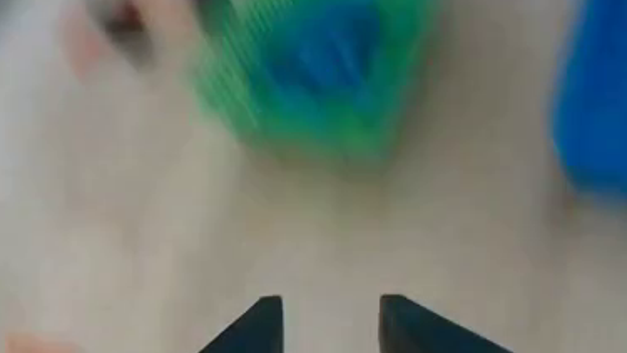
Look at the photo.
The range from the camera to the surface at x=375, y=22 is 33.6 cm.
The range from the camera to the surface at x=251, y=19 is 34.3 cm.
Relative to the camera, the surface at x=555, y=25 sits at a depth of 34.3 cm.
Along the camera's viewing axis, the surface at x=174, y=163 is 35.3 cm out.
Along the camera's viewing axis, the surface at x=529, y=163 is 30.2 cm out.
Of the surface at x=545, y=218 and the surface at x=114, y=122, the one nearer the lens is the surface at x=545, y=218.
